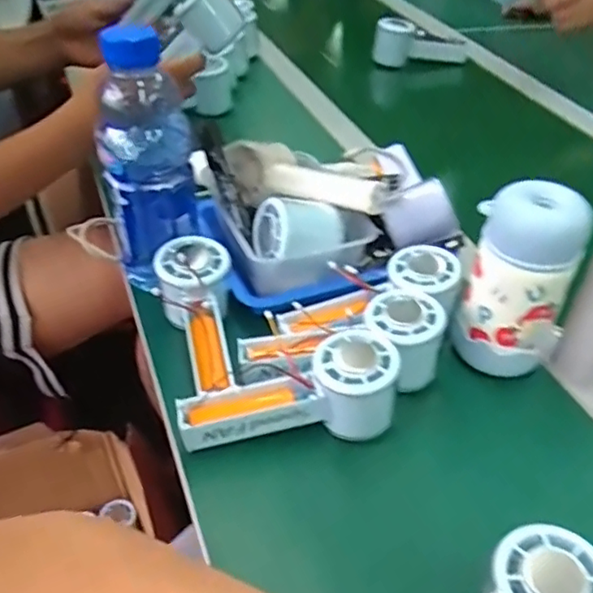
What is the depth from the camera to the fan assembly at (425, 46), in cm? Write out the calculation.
Edge pixels: (372, 46), (465, 46)
Physical span across the view: about 15.5 cm
Apparent span = 465 - 372 = 93 px
Focal length: about 620 px
Distance from the camera = focal length * physical span / apparent span = 620 * 15.5 / 93 = 103.3 cm
